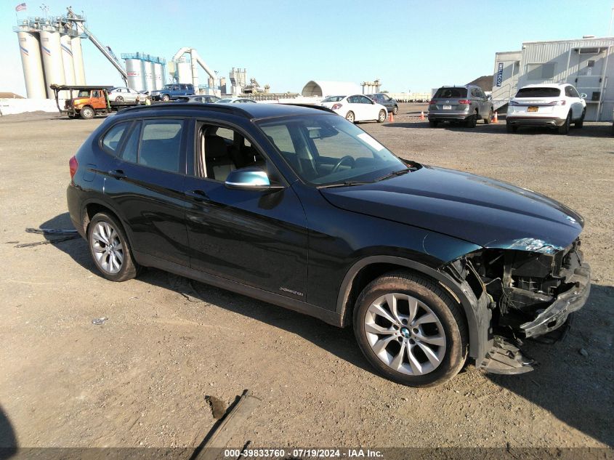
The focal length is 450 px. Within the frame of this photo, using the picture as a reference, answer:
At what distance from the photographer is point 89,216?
16.5ft

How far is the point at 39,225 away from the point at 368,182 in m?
5.78

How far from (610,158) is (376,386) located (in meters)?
11.9

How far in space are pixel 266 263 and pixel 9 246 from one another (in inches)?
177

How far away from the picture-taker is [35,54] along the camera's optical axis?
67.8 metres

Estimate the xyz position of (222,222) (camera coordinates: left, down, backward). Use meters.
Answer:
(0.68, -0.06, -3.66)

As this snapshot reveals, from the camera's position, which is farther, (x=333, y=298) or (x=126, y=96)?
(x=126, y=96)

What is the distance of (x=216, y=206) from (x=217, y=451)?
6.09ft

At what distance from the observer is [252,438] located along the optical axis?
2.65 m

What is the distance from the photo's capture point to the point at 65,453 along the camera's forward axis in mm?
2555

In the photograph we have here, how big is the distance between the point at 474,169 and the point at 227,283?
845 centimetres

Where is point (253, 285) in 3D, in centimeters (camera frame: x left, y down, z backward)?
(43, 45, -366)

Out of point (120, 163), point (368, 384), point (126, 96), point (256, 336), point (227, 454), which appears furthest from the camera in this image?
point (126, 96)

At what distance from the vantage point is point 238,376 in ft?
10.6

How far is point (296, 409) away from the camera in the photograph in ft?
9.49

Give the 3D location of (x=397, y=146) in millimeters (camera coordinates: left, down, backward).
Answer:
(-3060, -2815, -15180)

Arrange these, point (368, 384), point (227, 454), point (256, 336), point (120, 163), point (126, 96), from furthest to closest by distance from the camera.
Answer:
point (126, 96)
point (120, 163)
point (256, 336)
point (368, 384)
point (227, 454)

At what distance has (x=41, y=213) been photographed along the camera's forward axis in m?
7.66

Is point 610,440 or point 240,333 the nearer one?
point 610,440

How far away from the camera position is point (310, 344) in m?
3.64

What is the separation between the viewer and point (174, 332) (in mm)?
3838

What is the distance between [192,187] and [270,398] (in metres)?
1.88
